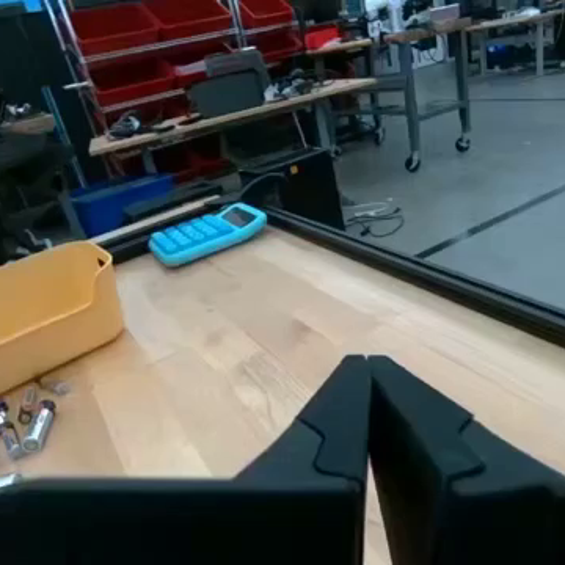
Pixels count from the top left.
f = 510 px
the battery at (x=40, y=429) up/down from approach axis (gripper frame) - down by 7.4 inches
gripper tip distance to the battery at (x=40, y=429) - 14.9 inches
